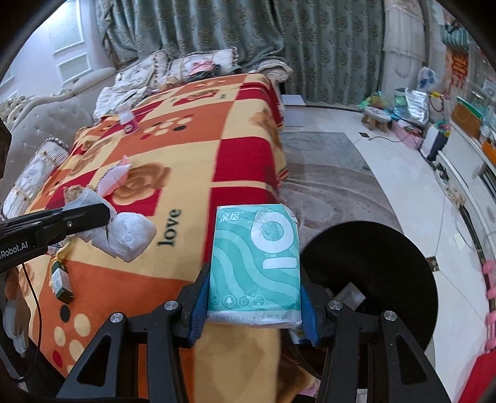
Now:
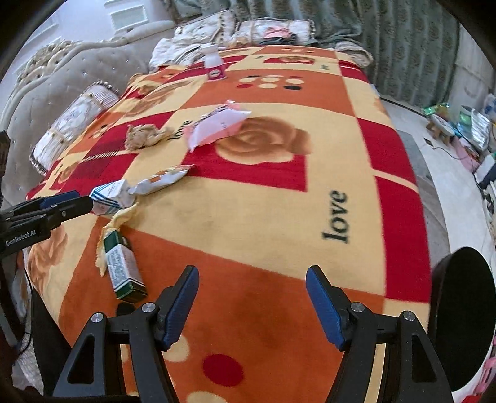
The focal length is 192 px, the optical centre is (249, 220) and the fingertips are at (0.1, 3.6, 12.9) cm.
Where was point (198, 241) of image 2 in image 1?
[96, 260]
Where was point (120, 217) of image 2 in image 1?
[60, 252]
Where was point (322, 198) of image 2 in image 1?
[163, 217]
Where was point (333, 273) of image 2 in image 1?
[157, 268]
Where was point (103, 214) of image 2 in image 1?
[54, 254]
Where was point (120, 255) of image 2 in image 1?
[58, 274]
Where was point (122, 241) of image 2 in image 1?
[61, 266]
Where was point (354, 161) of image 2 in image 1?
[199, 180]
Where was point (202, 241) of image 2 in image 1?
[98, 260]
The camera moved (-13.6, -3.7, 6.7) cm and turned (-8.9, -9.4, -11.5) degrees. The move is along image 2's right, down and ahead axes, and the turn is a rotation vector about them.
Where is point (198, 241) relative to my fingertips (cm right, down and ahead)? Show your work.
In image 1: (96, 260)
Lens distortion: too large to triangulate
Estimated depth: about 16.8 cm
Right of the camera: about -4.6 cm
Down from the camera: about 1.9 cm
Offset = (right, down, depth) - fingertips = (-4.6, 1.9, 16.8) - (0.1, 3.6, 12.9) = (-4.7, -1.7, 3.9) cm
Would closing now pinch that exact spot? no
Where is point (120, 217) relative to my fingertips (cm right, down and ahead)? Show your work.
In image 1: (60, 252)
Lens distortion: significant, but it mostly cancels in the depth
Without the rotation = (60, 252) rotated by (8.9, 9.4, 11.5) degrees = (114, 189)
Disparity in y = 189 - 217 = -28 px
Pixels from centre = 189 - 220 = -31 px
Depth = (focal length * move down - pixels from centre * move ahead) / disparity = (192 * (-3.7) - (-31) * 6.7) / (-28) = (-710.4 - (-207.7)) / (-28) = -502.7 / (-28) = 18.0 cm
Right of the camera: about -14.5 cm
Down from the camera: about -0.4 cm
Offset = (right, down, depth) - fingertips = (-14.5, -0.4, 18.0) - (0.1, 3.6, 12.9) = (-14.6, -4.0, 5.1) cm
Would closing now pinch that exact spot? no
